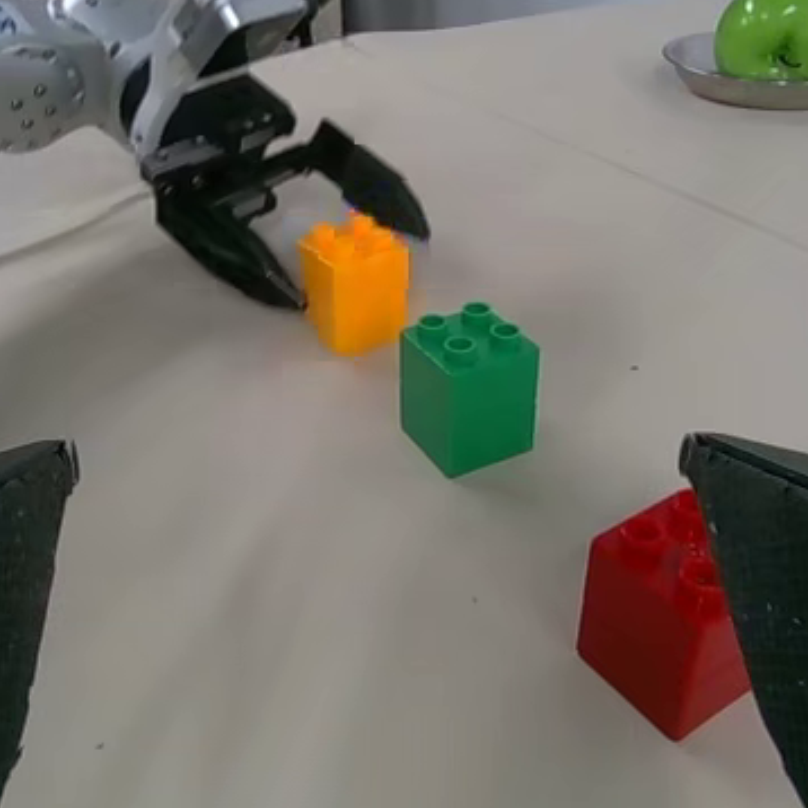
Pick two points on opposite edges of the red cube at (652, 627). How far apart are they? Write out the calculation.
True size: about 4.9 cm
Edges: (623, 525), (685, 738)
Apparent size = sqrt((685 - 623)^2 + (738 - 525)^2) = 222 px
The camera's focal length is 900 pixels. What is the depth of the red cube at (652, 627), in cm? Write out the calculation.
Distance from the camera = focal length * true size / apparent size = 900 * 4.9 / 222 = 19.9 cm
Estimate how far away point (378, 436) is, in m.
0.297
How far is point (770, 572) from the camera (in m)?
0.086
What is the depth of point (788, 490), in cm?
8.3
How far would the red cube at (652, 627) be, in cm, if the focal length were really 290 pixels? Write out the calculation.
Distance from the camera = focal length * true size / apparent size = 290 * 4.9 / 222 = 6.4 cm
